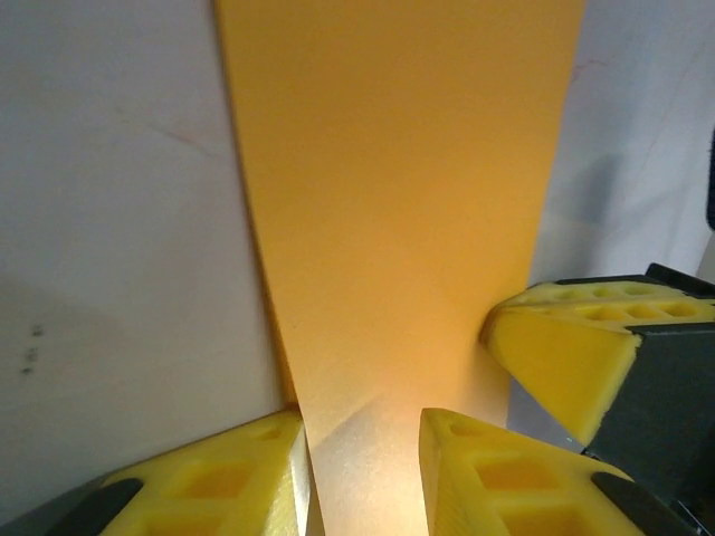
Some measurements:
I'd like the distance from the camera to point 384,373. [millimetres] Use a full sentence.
Seen from the camera, point 384,373 lies at a depth of 108mm.
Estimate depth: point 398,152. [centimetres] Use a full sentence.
In camera coordinates, point 398,152 has a depth of 8.7cm.
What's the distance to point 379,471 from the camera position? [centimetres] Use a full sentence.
The z-distance from the camera to point 379,471 is 12.3cm.
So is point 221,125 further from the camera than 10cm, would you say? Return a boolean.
False
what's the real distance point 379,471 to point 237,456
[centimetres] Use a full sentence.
Going straight from point 379,471 to point 237,456 covers 6.4cm.
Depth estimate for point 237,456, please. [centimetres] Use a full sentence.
Point 237,456 has a depth from the camera of 7.1cm.
